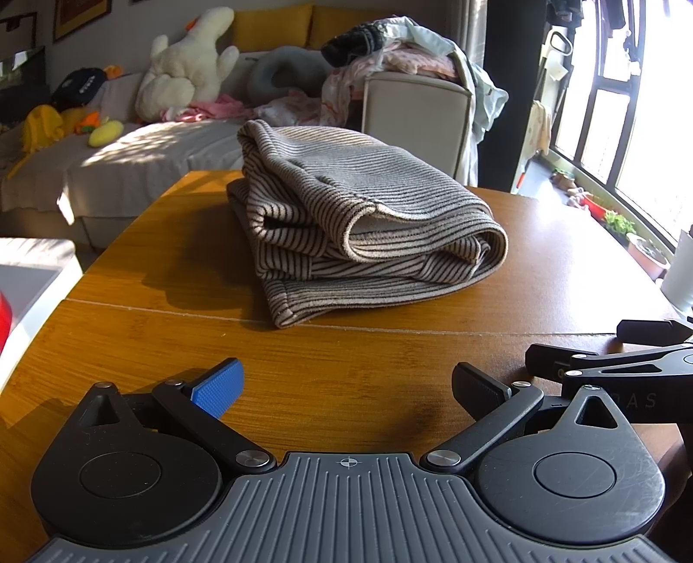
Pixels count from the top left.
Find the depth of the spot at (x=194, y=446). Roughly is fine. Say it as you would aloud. Sixty-one millimetres.
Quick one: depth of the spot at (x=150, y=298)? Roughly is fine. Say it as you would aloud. One hundred ninety-two millimetres.
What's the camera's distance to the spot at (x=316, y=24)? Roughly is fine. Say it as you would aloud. One thousand seventy-nine millimetres.
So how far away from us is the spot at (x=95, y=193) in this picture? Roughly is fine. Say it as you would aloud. Eight hundred twenty-nine millimetres.
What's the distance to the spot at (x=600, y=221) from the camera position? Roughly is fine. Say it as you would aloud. One thousand seven hundred seventy-five millimetres.
